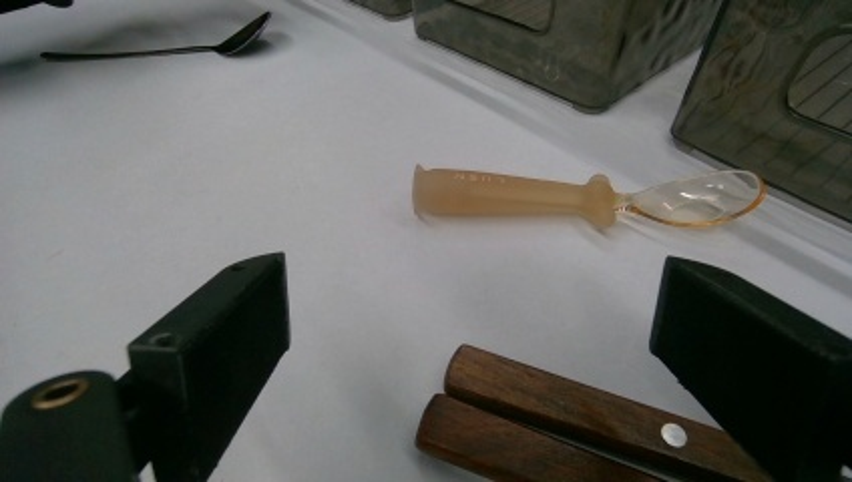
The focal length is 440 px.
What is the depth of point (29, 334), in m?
0.164
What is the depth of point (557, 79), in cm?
22.3
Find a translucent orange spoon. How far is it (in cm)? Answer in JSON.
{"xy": [702, 201], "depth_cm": 17.1}
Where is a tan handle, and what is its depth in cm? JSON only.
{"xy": [453, 193], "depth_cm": 17.3}
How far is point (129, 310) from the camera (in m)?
0.167
